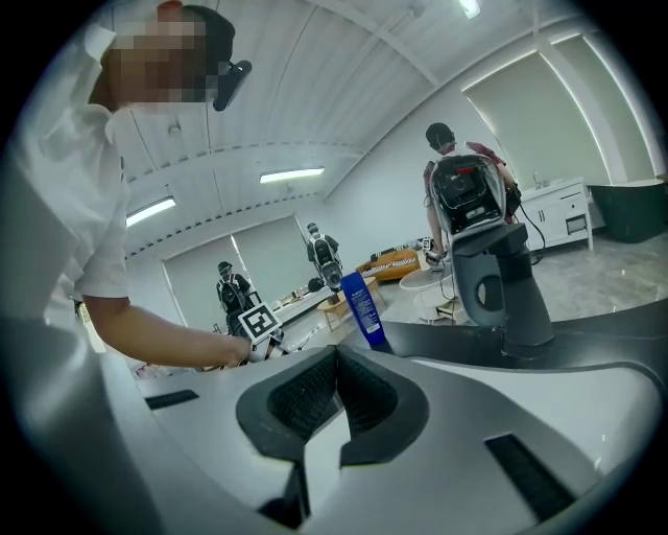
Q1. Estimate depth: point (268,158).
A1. Point (268,158) sits about 2.13 m away.

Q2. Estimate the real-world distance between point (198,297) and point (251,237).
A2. Just about 1.87 m.

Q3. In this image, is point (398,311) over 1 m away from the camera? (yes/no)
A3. Yes

